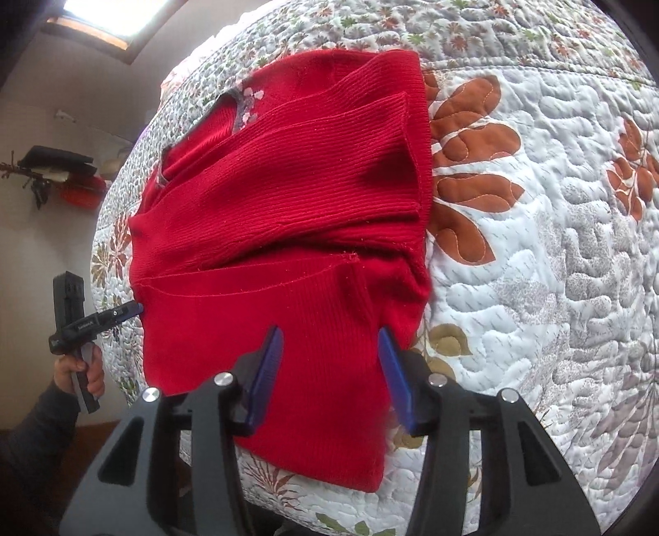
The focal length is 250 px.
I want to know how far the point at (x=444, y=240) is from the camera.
14.0 centimetres
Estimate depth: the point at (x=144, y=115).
147.4 centimetres
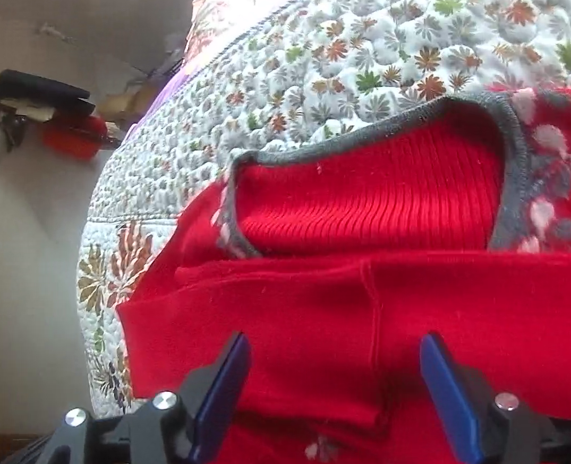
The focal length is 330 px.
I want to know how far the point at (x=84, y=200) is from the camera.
202.1 centimetres
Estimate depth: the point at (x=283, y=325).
17.4 centimetres
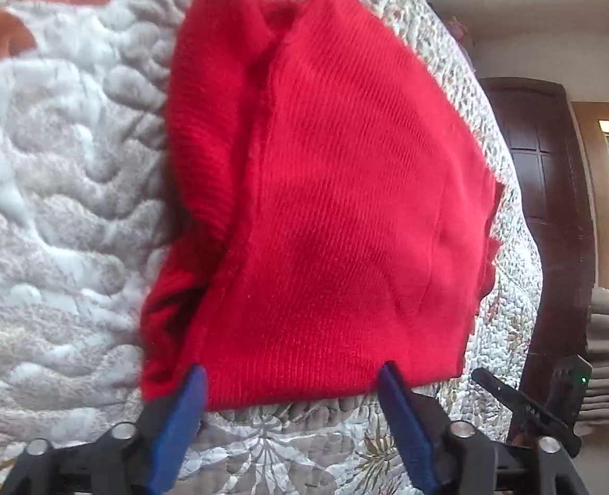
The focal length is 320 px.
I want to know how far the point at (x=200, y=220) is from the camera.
11.5 centimetres
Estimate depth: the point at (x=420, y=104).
23.3 centimetres
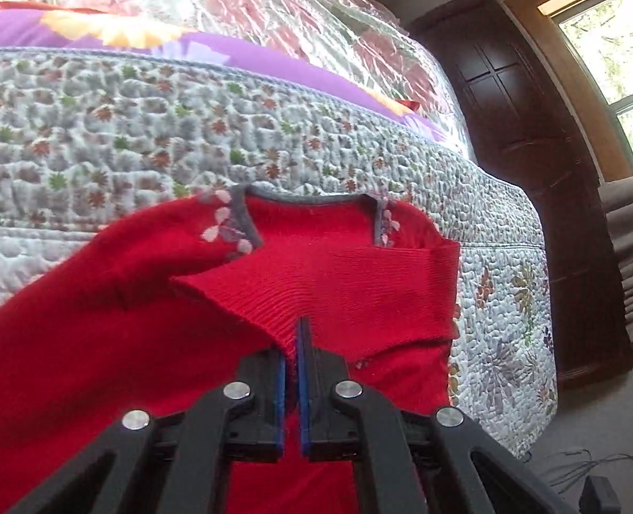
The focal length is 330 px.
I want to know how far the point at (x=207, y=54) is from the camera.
25.4 centimetres
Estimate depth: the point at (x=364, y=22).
94.3 centimetres
